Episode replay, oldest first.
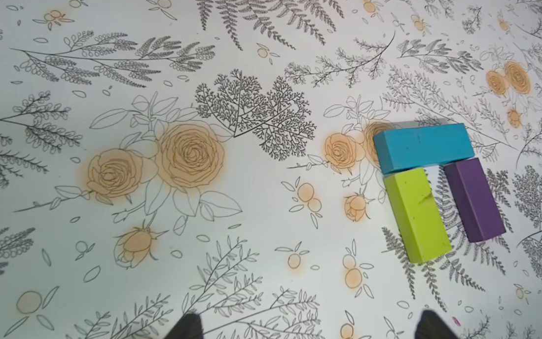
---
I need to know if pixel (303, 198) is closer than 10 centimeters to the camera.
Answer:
No.
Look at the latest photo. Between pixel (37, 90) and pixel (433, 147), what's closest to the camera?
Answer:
Pixel (37, 90).
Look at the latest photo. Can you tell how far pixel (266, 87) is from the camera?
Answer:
23.8 centimeters.
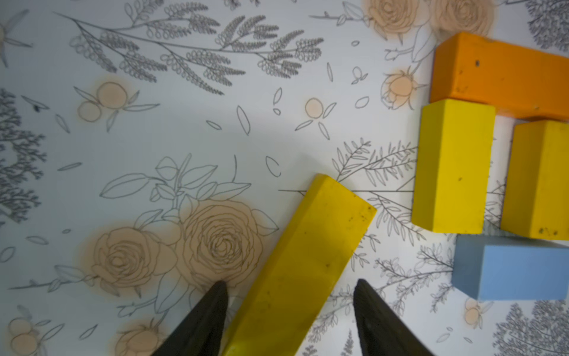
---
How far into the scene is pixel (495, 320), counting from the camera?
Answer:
12.4 centimeters.
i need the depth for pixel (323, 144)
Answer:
10.1 centimeters.
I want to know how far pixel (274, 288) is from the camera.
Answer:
8.7 centimeters.
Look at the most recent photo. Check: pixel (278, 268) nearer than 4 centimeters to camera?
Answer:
No.
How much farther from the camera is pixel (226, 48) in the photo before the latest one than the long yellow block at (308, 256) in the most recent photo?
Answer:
14.7 centimeters.
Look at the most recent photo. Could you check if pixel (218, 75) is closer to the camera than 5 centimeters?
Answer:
No.
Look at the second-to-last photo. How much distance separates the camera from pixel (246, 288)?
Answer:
20.0 centimeters.
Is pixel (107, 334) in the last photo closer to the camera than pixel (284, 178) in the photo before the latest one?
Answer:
Yes.
